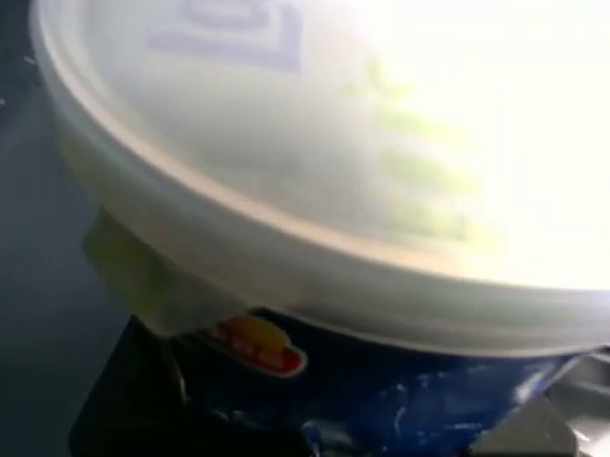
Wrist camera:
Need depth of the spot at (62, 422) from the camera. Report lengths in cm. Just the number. 20.3
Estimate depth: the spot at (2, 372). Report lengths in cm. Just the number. 21.1
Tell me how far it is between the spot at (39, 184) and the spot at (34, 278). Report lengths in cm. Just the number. 7.5
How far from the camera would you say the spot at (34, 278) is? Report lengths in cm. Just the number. 24.4
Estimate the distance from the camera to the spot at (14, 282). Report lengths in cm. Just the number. 24.0
